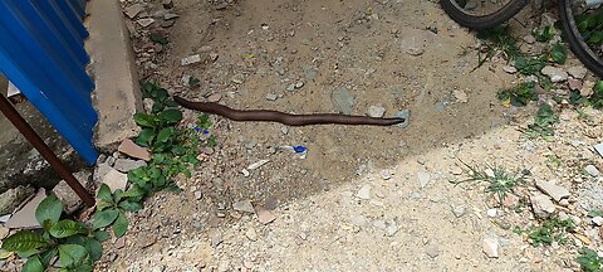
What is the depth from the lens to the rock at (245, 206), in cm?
277.0
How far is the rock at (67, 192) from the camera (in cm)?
281.4
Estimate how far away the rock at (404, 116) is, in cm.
308.3
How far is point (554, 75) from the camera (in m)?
3.150
